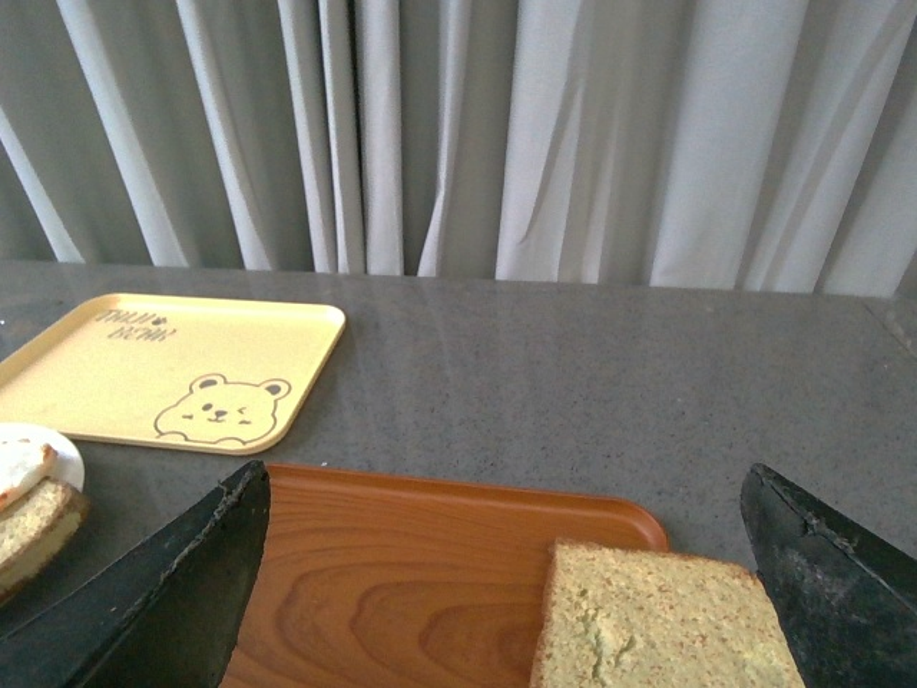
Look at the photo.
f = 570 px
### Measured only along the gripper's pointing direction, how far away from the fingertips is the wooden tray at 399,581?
It's 0.156 metres.

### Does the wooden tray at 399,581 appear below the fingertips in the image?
Yes.

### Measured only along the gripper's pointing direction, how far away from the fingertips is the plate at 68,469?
It's 0.220 metres.

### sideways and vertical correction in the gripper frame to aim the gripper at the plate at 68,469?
Shift 0.278 metres to the left and 0.197 metres down.

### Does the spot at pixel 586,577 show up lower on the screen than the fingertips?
Yes.

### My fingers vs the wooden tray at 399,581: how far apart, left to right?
0.045 metres to the left, more or less.

